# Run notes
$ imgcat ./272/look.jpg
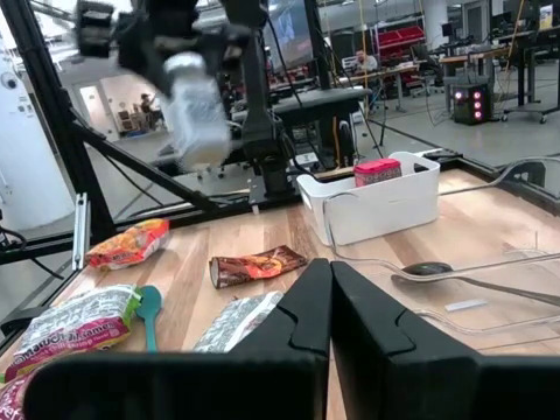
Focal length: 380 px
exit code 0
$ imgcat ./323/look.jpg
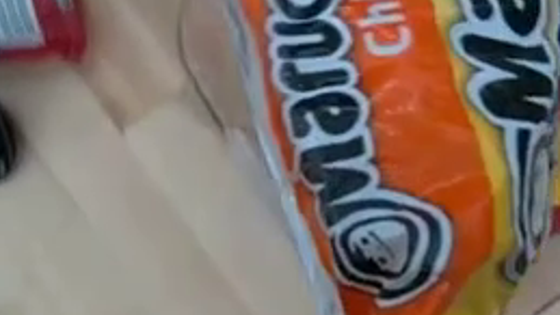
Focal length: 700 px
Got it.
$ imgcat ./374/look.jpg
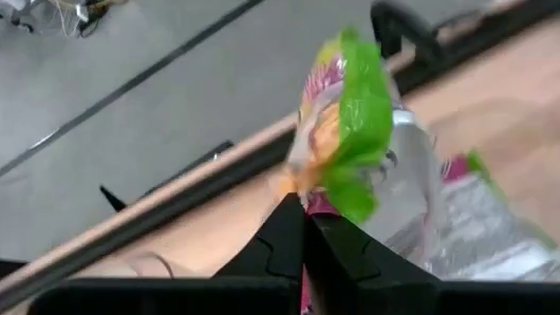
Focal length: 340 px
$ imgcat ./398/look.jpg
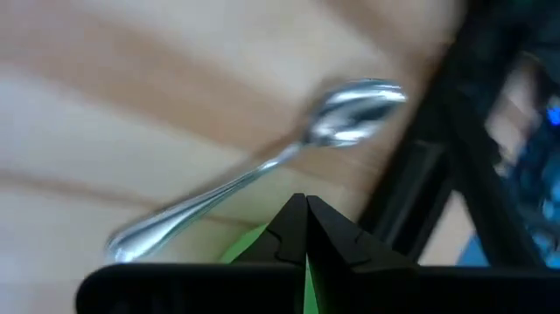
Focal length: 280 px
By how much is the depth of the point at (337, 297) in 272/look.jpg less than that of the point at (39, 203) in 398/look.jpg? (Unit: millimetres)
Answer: 38 millimetres
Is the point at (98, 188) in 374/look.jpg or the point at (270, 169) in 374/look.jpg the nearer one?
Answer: the point at (270, 169) in 374/look.jpg
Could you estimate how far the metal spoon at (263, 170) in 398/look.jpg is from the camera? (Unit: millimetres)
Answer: 169 millimetres
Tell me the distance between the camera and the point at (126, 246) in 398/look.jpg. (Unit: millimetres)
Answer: 145 millimetres
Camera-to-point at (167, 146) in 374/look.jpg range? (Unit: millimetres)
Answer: 1677 millimetres
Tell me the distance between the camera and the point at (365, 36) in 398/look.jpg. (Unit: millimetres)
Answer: 175 millimetres
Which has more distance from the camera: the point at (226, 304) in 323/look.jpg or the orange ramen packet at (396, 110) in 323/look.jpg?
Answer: the point at (226, 304) in 323/look.jpg
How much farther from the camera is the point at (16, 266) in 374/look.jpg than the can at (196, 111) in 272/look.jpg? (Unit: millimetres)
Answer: 97 millimetres
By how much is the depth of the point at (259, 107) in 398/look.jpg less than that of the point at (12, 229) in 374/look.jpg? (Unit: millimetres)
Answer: 1763 millimetres
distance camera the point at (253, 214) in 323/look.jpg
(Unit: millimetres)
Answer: 359 millimetres
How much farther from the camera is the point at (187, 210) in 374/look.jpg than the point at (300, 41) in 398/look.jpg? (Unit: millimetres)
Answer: 214 millimetres
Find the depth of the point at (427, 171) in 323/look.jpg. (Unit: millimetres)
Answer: 80 millimetres
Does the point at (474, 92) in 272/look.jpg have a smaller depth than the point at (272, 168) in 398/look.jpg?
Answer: nope
